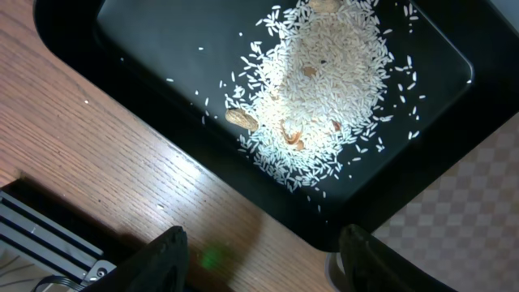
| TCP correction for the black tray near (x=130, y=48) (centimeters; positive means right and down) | (-10, -5) |
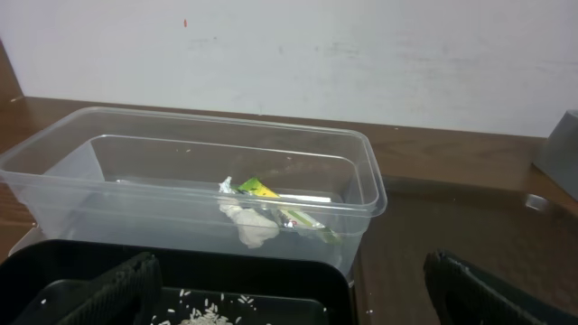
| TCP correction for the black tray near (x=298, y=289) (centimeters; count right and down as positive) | (1, 14) |
